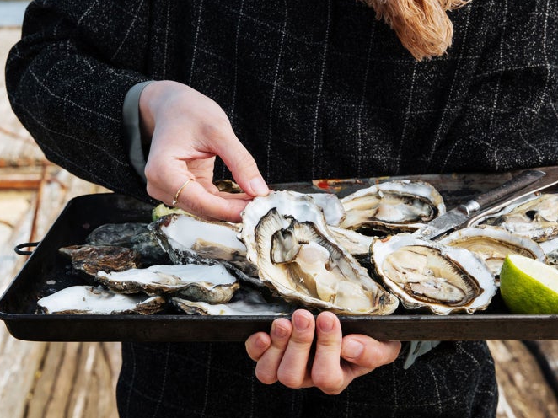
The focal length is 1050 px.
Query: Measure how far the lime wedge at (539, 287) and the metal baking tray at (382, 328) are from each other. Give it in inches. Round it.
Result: 4 inches
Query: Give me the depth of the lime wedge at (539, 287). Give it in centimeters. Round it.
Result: 63 centimeters
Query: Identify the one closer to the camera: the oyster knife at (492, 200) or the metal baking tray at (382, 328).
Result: the metal baking tray
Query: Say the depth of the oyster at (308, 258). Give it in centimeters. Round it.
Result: 69 centimeters
